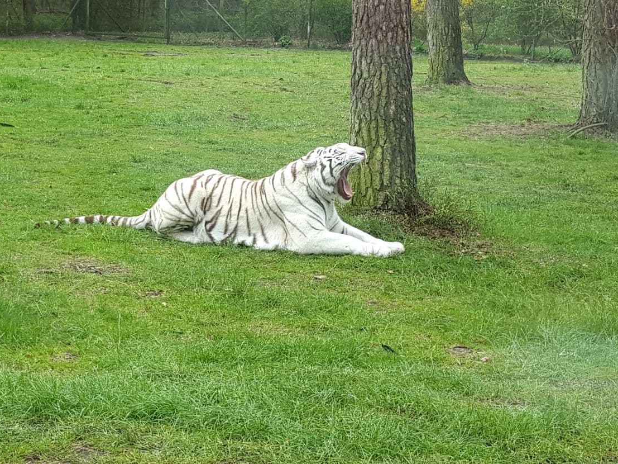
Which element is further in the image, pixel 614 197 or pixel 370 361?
pixel 614 197

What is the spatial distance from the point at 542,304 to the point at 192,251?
3115 millimetres

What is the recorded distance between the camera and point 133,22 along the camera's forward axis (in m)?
32.2

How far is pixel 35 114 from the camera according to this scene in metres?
14.8

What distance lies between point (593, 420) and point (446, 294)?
2416 millimetres

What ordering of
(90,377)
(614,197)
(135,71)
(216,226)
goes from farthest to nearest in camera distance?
(135,71) → (614,197) → (216,226) → (90,377)

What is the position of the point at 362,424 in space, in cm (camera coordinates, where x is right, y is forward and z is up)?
(26, 402, -94)

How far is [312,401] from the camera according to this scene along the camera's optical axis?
426 centimetres

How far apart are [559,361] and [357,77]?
170 inches

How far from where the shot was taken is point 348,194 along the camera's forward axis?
779cm

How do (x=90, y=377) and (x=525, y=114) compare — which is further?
(x=525, y=114)

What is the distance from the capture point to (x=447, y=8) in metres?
20.1

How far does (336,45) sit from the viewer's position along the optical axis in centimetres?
3408

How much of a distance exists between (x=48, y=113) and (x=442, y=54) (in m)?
10.2

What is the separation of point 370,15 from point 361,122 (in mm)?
1067

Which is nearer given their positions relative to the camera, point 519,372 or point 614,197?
point 519,372

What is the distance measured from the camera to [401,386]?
450 cm

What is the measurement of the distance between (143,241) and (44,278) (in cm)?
149

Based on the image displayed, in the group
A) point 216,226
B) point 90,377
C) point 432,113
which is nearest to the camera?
point 90,377

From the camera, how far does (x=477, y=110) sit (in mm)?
17666

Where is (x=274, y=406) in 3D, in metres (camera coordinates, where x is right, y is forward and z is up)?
(-0.17, 4.15, -0.88)

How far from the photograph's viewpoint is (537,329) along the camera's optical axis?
554 centimetres

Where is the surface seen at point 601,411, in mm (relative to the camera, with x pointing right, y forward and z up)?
(1524, 4321, -932)
